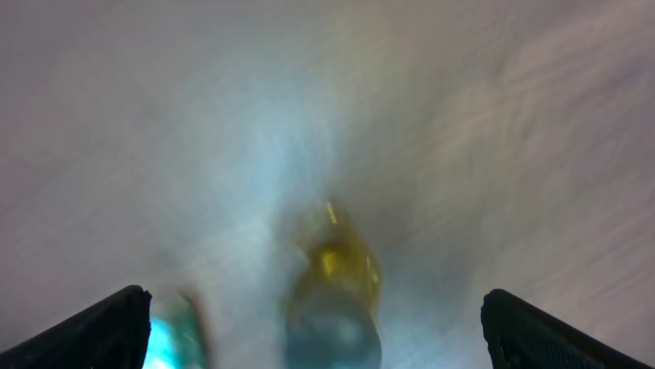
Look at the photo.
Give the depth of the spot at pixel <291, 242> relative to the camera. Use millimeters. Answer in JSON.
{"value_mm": 267}
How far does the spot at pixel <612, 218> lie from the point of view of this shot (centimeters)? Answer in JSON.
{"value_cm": 26.9}
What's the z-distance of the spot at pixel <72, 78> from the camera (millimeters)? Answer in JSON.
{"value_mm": 265}
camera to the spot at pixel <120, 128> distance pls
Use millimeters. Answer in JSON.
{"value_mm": 265}
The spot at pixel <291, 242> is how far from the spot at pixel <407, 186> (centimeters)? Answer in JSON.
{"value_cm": 10.4}
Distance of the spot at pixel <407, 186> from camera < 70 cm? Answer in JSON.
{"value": true}
